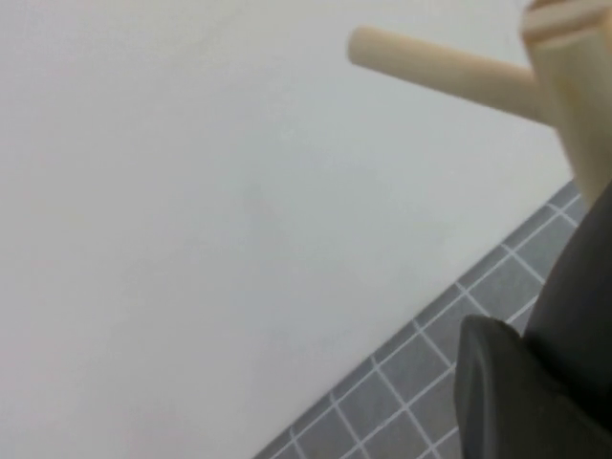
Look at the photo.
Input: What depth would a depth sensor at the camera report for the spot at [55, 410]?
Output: 0.440 m.
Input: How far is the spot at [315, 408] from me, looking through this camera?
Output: 0.536 m.
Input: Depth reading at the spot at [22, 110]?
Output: 0.336 m.
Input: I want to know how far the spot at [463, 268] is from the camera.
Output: 0.517 m.
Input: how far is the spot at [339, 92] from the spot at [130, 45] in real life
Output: 0.141 m.
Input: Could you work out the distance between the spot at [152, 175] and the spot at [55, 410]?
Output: 0.201 m.
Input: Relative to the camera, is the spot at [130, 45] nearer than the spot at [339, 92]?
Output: Yes.
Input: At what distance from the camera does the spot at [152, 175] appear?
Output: 0.381 m.
